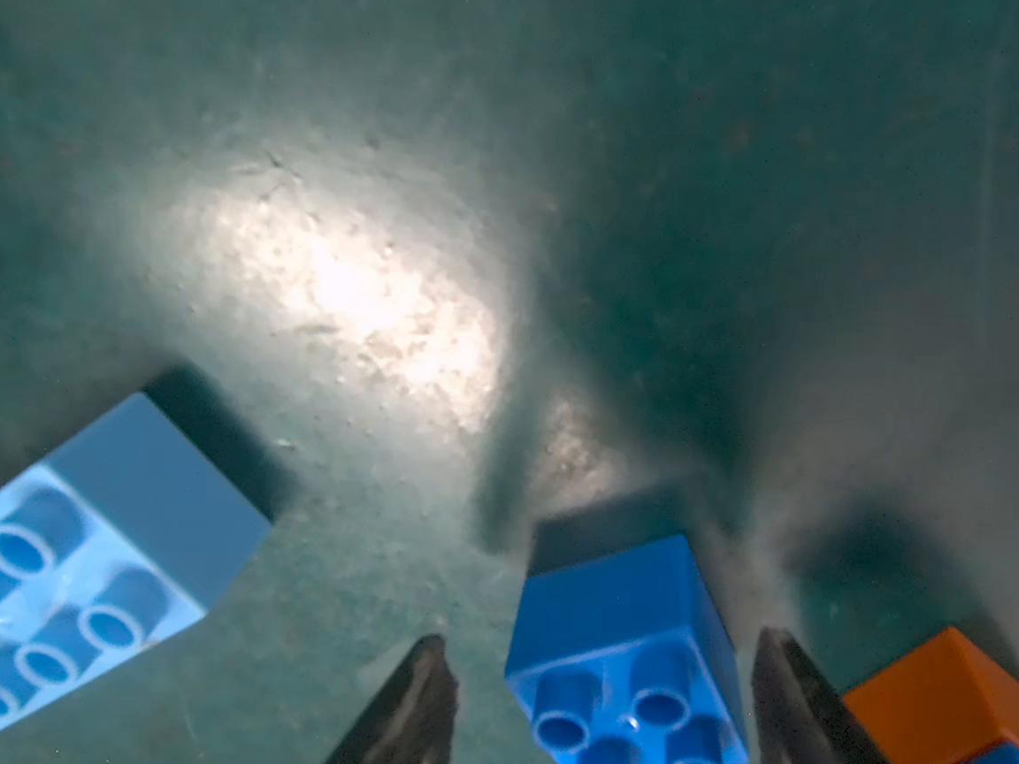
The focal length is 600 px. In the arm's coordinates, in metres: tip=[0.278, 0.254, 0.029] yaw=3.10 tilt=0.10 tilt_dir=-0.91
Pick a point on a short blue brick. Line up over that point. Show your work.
Short blue brick: at (617, 672)
Spot straight below the gripper: (590, 673)
Gap right in the picture ≈ 0.005 m
Gap up in the picture ≈ 0.001 m
Picture right, in the arm's axes = (cos(yaw), sin(yaw)) = (cos(3.10), sin(3.10)) = (-0.999, 0.042)
Picture up, in the arm's axes = (-sin(yaw), cos(yaw)) = (-0.042, -0.999)
Move = gap right × picture right + gap up × picture up = 0.005 × (-0.999, 0.042) + 0.001 × (-0.042, -0.999) = (-0.005, -0.001) m
New position = tip + move = (0.278, 0.254) + (-0.005, -0.001) = (0.273, 0.253) m
Distance to move = √((-0.005)² + (-0.001)²) = 0.005 m
Already lined up (within 0.02 m)? 0.005 < 0.02, so yes
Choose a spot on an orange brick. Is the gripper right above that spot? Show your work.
Orange brick: at (942, 706)
Spot straight below the gripper: (590, 673)
Gap right in the picture ≈ 0.062 m
Gap up in the picture ≈ -0.012 m
Picture right, in the arm's axes = (cos(yaw), sin(yaw)) = (cos(3.10), sin(3.10)) = (-0.999, 0.042)
Picture up, in the arm's axes = (-sin(yaw), cos(yaw)) = (-0.042, -0.999)
Move = gap right × picture right + gap up × picture up = 0.062 × (-0.999, 0.042) + (-0.012) × (-0.042, -0.999) = (-0.061, 0.015) m
New position = tip + move = (0.278, 0.254) + (-0.061, 0.015) = (0.217, 0.269) m
Distance to move = √((-0.061)² + 0.015²) = 0.063 m
Lined up (within 0.02 m)? 0.063 ≥ 0.02, so no
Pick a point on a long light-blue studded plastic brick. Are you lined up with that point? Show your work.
Long light-blue studded plastic brick: at (93, 558)
Spot straight below the gripper: (590, 673)
Gap right in the picture ≈ -0.078 m
Gap up in the picture ≈ 0.017 m
Picture right, in the arm's axes = (cos(yaw), sin(yaw)) = (cos(3.10), sin(3.10)) = (-0.999, 0.042)
Picture up, in the arm's axes = (-sin(yaw), cos(yaw)) = (-0.042, -0.999)
Move = gap right × picture right + gap up × picture up = -0.078 × (-0.999, 0.042) + 0.017 × (-0.042, -0.999) = (0.077, -0.020) m
New position = tip + move = (0.278, 0.254) + (0.077, -0.020) = (0.355, 0.234) m
Distance to move = √(0.077² + (-0.020)²) = 0.080 m
Lined up (within 0.02 m)? 0.080 ≥ 0.02, so no
